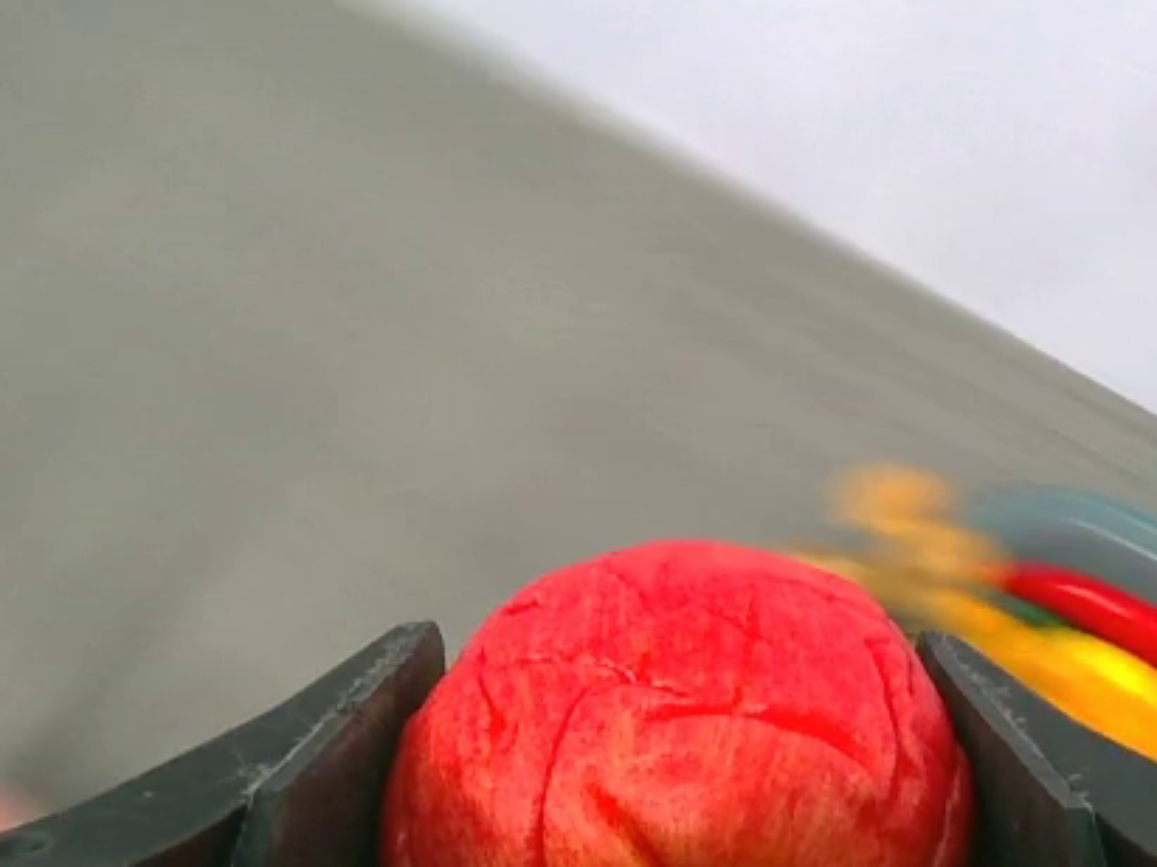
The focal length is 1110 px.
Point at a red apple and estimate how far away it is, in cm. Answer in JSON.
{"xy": [682, 795], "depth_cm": 9.8}
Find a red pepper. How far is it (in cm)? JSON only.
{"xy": [1096, 606], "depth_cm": 48.8}
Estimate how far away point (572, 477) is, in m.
0.584
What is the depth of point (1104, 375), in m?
0.592
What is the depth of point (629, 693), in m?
0.107
